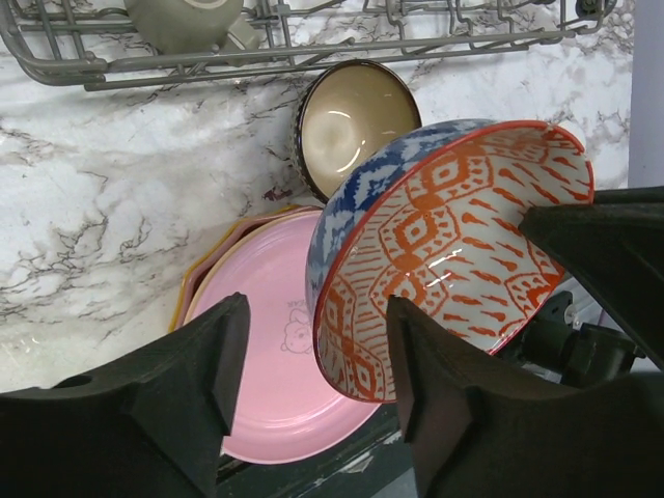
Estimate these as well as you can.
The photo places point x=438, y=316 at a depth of 0.192 metres.
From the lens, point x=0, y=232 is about 0.249 metres away.
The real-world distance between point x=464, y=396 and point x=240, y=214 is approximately 0.283 metres.
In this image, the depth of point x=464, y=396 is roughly 0.065 metres.
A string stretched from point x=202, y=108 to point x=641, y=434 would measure 0.314 metres.
